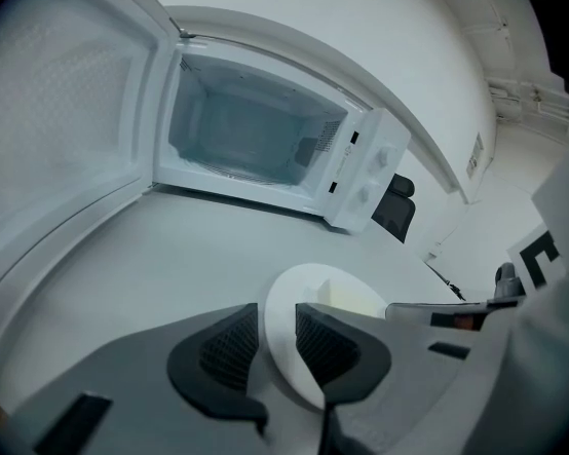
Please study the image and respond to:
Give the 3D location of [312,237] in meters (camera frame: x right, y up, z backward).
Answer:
(0.051, -0.018, -0.274)

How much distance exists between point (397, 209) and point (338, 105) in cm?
109.5

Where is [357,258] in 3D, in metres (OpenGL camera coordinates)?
(0.135, -0.056, -0.268)

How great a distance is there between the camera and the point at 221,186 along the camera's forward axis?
241 mm

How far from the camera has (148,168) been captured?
0.173 m

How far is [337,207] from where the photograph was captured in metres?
0.295

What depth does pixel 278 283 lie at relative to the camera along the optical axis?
127 millimetres

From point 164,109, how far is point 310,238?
30.7 cm

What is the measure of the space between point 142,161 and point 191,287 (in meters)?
0.183

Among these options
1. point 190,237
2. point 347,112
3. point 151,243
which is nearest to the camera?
point 151,243

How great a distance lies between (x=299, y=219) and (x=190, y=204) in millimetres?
207

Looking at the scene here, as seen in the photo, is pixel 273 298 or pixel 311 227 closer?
pixel 273 298

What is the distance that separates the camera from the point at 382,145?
23.5 cm

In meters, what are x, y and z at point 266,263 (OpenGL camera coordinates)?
(-0.021, -0.043, -0.181)

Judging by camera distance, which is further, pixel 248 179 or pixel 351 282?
pixel 248 179

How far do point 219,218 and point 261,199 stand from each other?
0.084 meters

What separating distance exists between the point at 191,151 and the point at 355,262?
448mm

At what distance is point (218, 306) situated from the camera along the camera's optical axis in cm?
11.6

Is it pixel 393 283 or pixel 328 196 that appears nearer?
pixel 393 283

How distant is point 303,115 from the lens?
0.374 m

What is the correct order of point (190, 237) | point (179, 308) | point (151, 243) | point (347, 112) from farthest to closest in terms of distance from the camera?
point (347, 112) → point (190, 237) → point (151, 243) → point (179, 308)

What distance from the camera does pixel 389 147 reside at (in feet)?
0.752

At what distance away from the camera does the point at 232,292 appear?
132 mm
